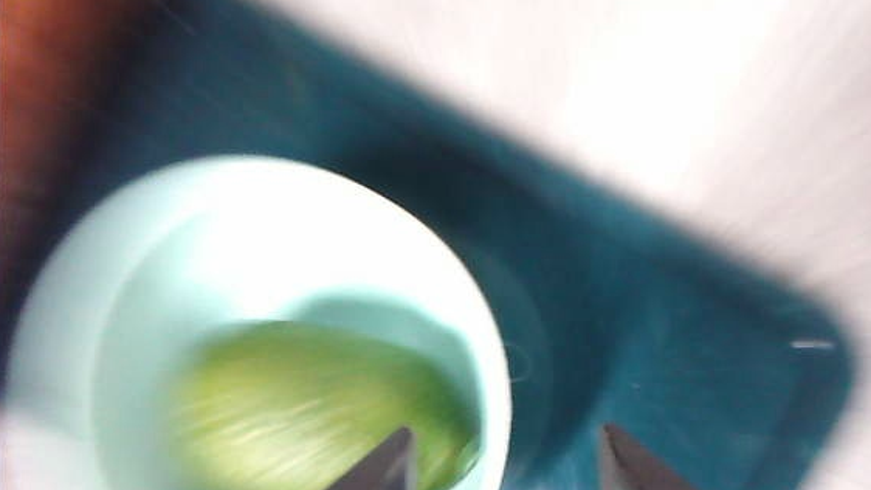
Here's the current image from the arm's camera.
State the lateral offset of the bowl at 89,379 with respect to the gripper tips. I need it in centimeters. Left 11.0 centimeters
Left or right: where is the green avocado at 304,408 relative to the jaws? Left
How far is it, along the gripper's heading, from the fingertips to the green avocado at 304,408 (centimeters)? 4.7 centimeters
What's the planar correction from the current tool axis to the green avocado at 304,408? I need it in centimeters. Left 5.0 centimeters; down 2.0 centimeters
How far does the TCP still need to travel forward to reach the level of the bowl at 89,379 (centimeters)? 6.0 centimeters
